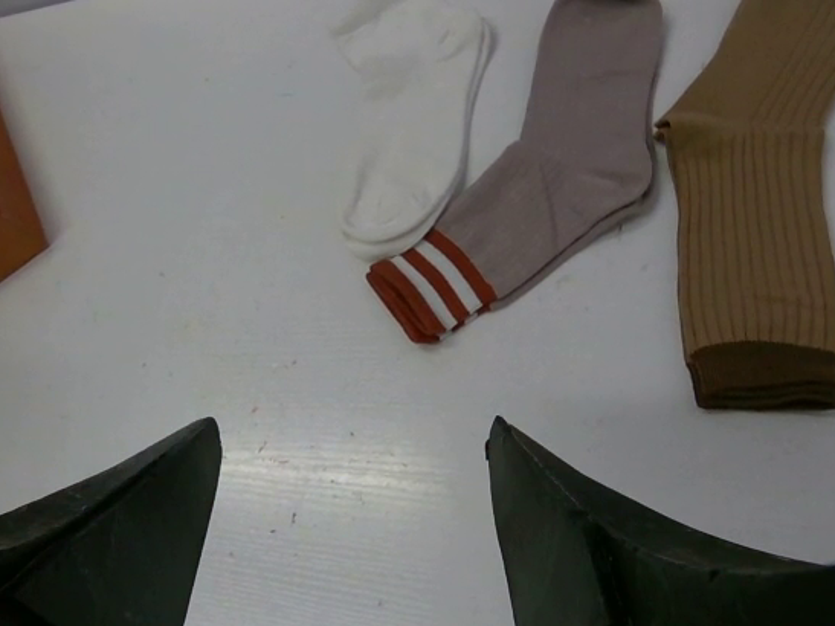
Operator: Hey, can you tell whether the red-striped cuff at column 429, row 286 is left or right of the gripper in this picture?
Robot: Right
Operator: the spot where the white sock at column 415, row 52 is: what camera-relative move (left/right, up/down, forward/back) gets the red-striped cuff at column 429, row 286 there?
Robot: Left 0.3 cm, then up 19.4 cm, then forward 8.3 cm
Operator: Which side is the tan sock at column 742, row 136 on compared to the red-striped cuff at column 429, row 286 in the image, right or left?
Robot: Right
